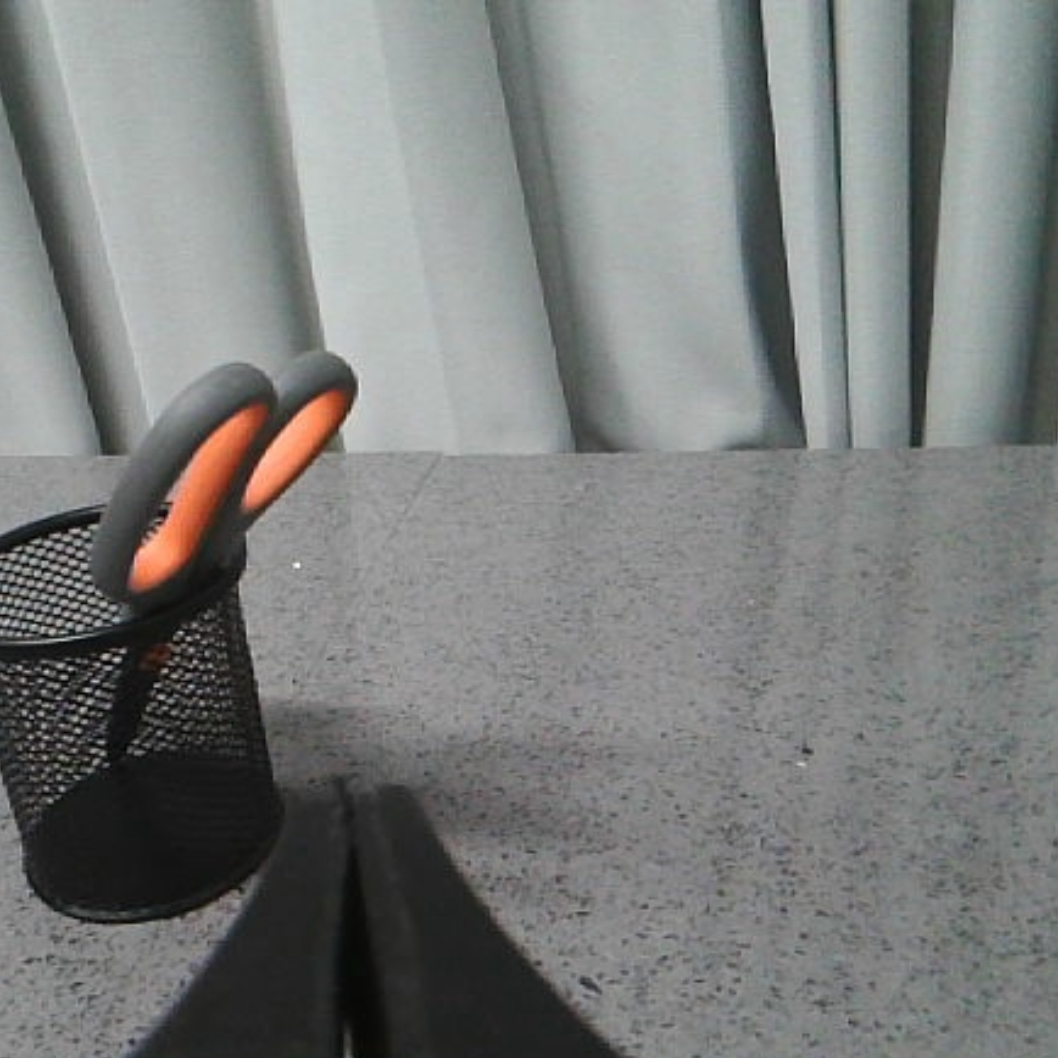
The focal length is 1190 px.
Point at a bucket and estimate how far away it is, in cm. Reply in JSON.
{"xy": [115, 717], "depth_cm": 31.7}
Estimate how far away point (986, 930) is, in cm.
30.2
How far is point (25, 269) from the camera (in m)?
0.684
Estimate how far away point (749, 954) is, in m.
0.305
